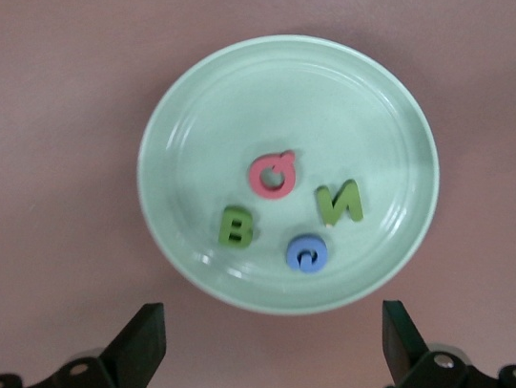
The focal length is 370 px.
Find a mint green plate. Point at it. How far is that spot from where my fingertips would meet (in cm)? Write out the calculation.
Where the fingertips would meet: pixel (273, 308), depth ≈ 16.4 cm
Mint green plate: pixel (278, 87), depth ≈ 23.7 cm
Forward = object depth - fingertip depth = 23.7 - 16.4 = 7.3 cm
Right of the fingertips ≈ -0.2 cm
Down from the fingertips ≈ -11.5 cm
Distance = √(forward² + right² + down²) = √(7.3² + (-0.2)² + (-11.5)²) = 13.6 cm
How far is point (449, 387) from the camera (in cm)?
9.3
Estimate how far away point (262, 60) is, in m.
0.225
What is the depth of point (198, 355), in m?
0.328
